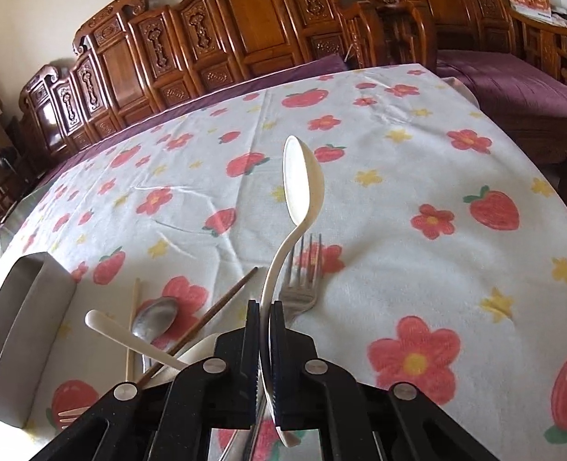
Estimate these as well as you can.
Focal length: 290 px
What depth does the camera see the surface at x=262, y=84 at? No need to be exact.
The surface at x=262, y=84 is at a depth of 0.93 meters.
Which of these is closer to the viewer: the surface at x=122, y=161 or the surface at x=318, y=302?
For the surface at x=122, y=161 versus the surface at x=318, y=302, closer to the camera is the surface at x=318, y=302.
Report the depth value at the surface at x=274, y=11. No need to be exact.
The z-distance from the camera to the surface at x=274, y=11 is 0.90 meters.
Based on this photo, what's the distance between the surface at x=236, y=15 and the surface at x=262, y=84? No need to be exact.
The 3D distance between the surface at x=236, y=15 and the surface at x=262, y=84 comes to 0.39 meters.
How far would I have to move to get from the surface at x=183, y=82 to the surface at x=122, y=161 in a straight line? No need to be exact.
The surface at x=122, y=161 lies at a distance from the surface at x=183, y=82 of about 0.81 meters.
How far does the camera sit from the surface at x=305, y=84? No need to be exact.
The depth at the surface at x=305, y=84 is 0.49 meters.
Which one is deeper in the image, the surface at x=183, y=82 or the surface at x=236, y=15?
Comparing how far the surface at x=236, y=15 and the surface at x=183, y=82 are from the camera, the farther is the surface at x=183, y=82.
